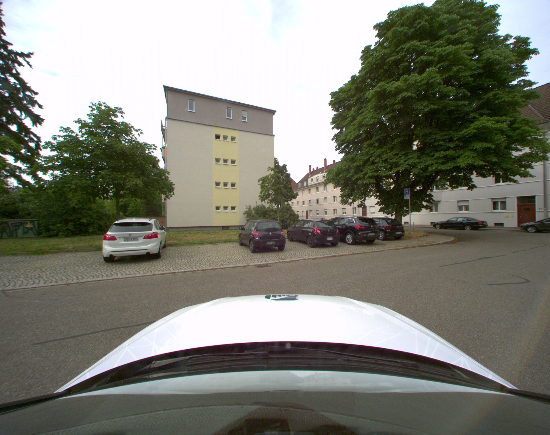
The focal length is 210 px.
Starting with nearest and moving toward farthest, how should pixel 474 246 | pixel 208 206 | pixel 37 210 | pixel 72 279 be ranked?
1. pixel 72 279
2. pixel 474 246
3. pixel 37 210
4. pixel 208 206

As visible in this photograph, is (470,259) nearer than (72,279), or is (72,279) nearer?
(72,279)

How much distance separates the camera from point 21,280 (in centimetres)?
557

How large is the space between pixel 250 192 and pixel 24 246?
18.2 meters

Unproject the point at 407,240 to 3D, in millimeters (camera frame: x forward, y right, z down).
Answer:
(13059, 8149, 1522)

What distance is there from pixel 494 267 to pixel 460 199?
26.9m

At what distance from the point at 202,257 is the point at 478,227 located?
2759 centimetres

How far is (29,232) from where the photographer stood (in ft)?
51.3

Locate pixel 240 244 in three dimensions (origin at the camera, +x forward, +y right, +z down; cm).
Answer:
(1150, -212, 156)

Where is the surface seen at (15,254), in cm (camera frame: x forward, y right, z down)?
(879, -1125, 161)

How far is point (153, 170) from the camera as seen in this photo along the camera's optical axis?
11519mm

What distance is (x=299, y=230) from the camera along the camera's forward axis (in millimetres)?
11978

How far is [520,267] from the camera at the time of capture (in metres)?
6.04

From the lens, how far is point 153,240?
25.1 ft

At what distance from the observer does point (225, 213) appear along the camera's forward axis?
2420 centimetres

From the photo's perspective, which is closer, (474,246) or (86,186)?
(86,186)

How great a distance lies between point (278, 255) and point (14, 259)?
10.4 metres

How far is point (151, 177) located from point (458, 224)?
2990cm

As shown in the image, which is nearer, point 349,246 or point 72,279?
point 72,279

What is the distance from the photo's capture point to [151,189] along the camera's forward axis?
1163 centimetres

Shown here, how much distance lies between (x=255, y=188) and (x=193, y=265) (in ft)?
63.1

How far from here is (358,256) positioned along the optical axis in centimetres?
851

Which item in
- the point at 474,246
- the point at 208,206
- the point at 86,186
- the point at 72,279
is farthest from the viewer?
the point at 208,206
